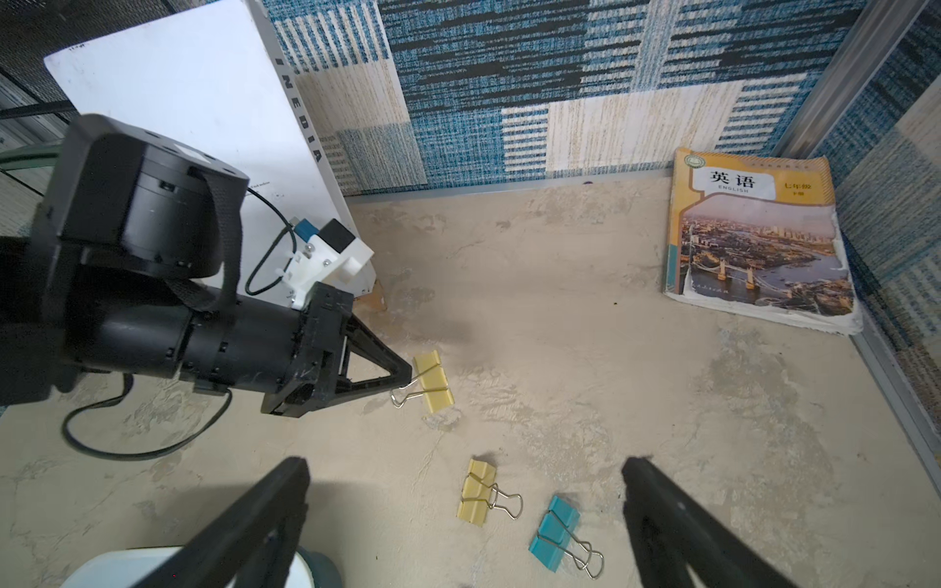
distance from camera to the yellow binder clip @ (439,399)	32.8 centimetres
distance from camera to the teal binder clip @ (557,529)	30.5 centimetres
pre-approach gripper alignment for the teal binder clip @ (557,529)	right: 8.3 centimetres, then down: 23.2 centimetres
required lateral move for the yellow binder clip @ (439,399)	left
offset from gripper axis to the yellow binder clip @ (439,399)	left: 2.8 centimetres, then down: 14.8 centimetres
